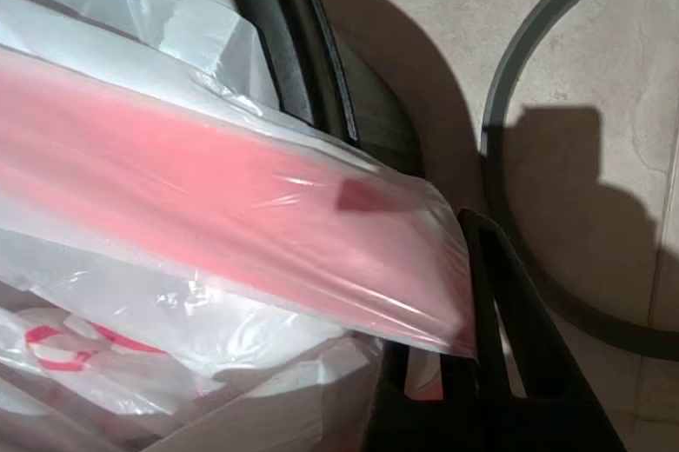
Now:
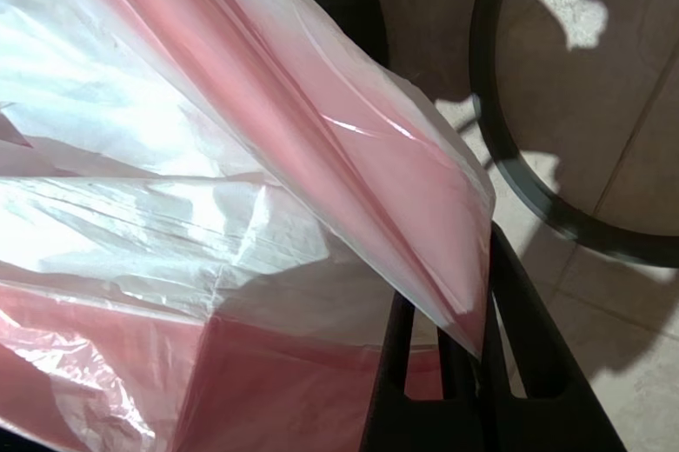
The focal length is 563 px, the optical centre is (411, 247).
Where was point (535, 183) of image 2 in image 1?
[580, 305]
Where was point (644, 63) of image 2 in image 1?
[649, 168]
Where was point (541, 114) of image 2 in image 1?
[566, 238]
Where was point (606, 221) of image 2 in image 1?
[663, 327]
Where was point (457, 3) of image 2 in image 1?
[462, 158]
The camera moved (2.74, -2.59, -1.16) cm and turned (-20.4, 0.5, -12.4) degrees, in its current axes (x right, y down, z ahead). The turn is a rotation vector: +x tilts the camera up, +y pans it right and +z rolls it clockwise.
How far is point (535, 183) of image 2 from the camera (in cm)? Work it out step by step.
In image 1: (580, 305)
Lens distortion: small
Without the rotation = (580, 305) rotated by (20.4, -0.5, 12.4) degrees = (583, 139)
Shift in x = 583 - 535 = 48 px
Pixels from centre = 583 - 411 = 172 px
Depth = (focal length * move right - pixels from centre * move ahead) / shift = (563 * 2.74 - 172 * (-1.16)) / 48 = (1542.62 - (-199.52)) / 48 = 1742.14 / 48 = 36.3 cm
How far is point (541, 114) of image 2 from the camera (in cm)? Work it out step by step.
In image 1: (566, 238)
Lens distortion: small
Without the rotation = (566, 238) rotated by (20.4, -0.5, 12.4) degrees = (591, 66)
Shift in x = 591 - 541 = 50 px
Pixels from centre = 591 - 411 = 180 px
Depth = (focal length * move right - pixels from centre * move ahead) / shift = (563 * 2.74 - 180 * (-1.16)) / 50 = (1542.62 - (-208.8)) / 50 = 1751.42 / 50 = 35.0 cm
